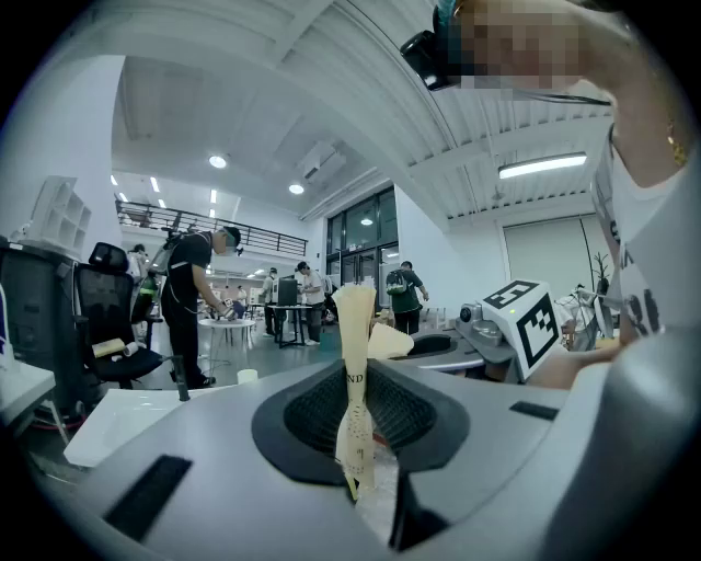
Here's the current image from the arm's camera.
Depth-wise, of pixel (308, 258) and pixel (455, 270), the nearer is pixel (455, 270).
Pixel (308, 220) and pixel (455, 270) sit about 5.99 m from each other.
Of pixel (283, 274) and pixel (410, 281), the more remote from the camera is pixel (283, 274).
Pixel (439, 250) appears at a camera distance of 3.25 m.
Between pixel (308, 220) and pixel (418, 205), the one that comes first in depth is pixel (418, 205).
